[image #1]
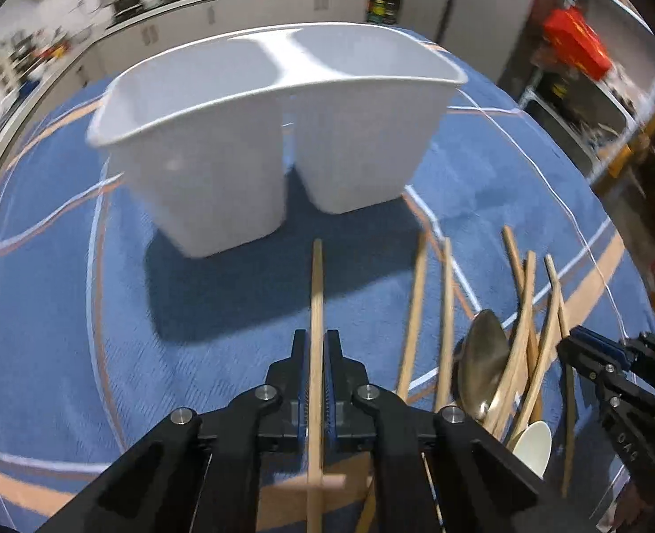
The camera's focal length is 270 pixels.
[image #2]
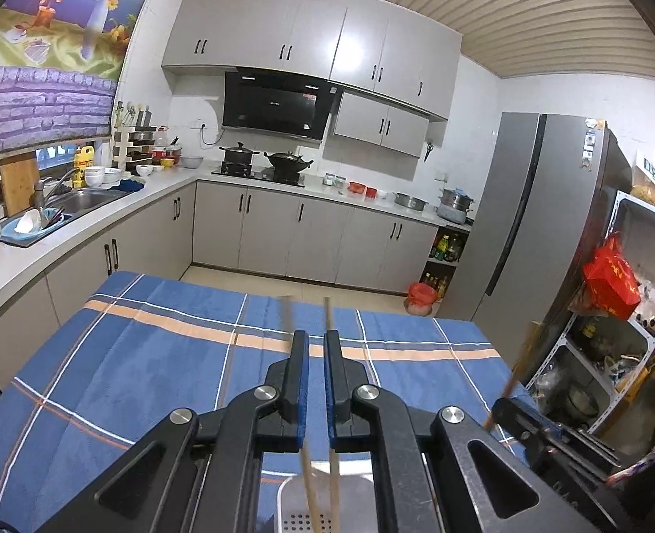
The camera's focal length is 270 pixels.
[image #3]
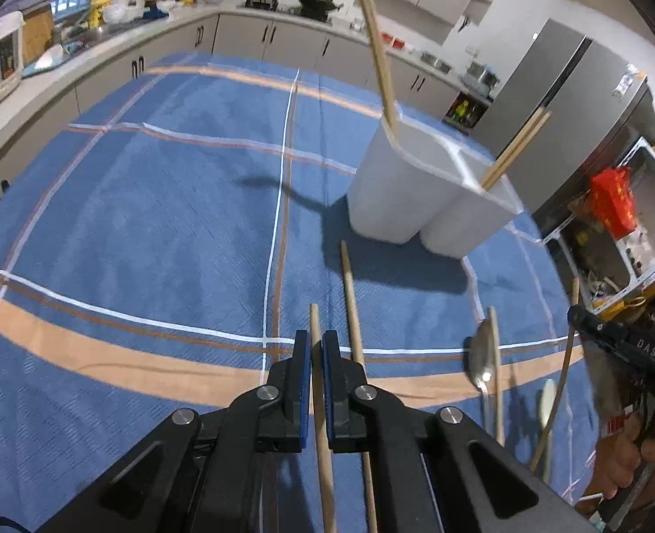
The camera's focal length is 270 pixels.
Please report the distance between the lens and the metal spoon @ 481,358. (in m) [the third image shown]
The camera is separated from the metal spoon @ 481,358 by 0.207 metres.

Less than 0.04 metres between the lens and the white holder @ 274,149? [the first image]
no

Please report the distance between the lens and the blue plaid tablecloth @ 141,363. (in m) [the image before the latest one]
Seen from the camera, the blue plaid tablecloth @ 141,363 lies at a depth of 0.280 metres.

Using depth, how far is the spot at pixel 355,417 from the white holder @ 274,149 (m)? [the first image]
The direct distance between the spot at pixel 355,417 and the white holder @ 274,149 works out to 0.096 metres.

